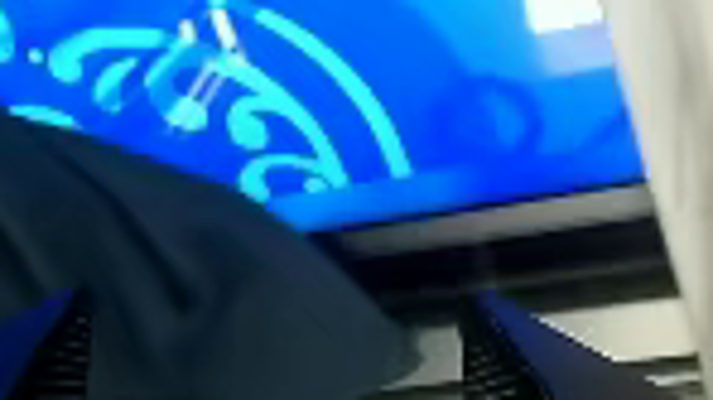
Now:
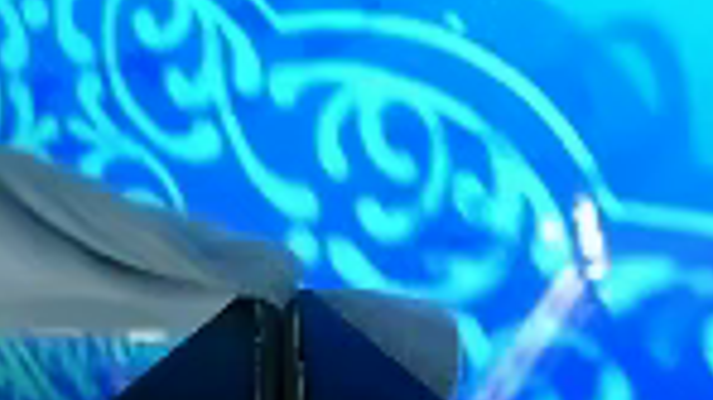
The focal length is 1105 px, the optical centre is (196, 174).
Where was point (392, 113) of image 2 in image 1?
out of view
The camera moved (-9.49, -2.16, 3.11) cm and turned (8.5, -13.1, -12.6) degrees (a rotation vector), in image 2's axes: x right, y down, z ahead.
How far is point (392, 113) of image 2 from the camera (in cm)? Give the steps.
Match in image 1: out of view, so can't triangulate
Depth: about 39.2 cm
